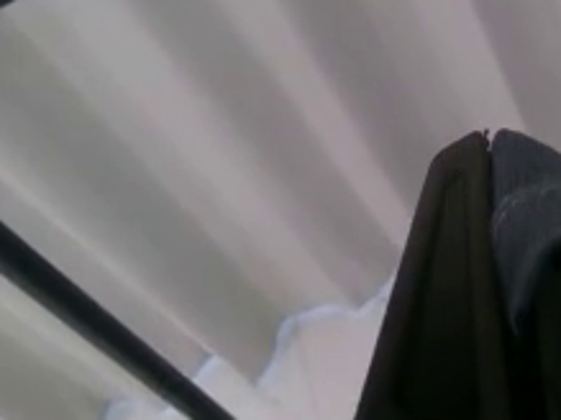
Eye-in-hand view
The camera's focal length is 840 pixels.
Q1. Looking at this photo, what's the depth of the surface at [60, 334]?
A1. 1.48 m

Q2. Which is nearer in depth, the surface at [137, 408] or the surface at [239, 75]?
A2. the surface at [239, 75]

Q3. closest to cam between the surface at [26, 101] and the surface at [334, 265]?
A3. the surface at [26, 101]

